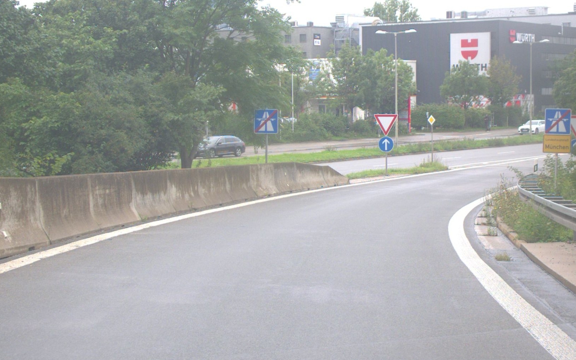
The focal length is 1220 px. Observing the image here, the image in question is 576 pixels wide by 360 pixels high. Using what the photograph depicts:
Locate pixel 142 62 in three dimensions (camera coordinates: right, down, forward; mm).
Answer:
(-4363, -3509, 36456)

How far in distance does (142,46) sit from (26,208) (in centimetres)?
1992

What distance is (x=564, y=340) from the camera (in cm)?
1002

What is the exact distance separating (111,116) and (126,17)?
4.93 meters

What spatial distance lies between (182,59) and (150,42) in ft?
3.67

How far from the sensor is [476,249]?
18761 mm

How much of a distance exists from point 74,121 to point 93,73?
100 inches

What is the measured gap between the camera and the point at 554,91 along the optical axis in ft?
131

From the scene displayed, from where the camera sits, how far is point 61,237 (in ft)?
59.4

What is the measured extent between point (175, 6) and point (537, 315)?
30963mm

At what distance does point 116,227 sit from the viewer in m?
21.3

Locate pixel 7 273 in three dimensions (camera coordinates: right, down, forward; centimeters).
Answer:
(-322, 107, 1395)

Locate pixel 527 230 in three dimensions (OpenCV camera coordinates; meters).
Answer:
(4.32, 0.90, 21.98)

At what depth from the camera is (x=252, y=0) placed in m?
41.2

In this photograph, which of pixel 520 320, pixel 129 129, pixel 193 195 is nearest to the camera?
pixel 520 320

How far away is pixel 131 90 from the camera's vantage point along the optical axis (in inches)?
1296

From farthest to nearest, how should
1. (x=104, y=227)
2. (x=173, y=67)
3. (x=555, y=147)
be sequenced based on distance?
(x=555, y=147)
(x=173, y=67)
(x=104, y=227)

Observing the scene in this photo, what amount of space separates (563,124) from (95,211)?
22918mm

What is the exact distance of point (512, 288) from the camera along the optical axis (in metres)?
13.7

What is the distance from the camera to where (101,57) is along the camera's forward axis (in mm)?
33165

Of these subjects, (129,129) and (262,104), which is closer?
(129,129)

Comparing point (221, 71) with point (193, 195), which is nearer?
point (193, 195)

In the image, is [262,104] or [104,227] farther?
[262,104]
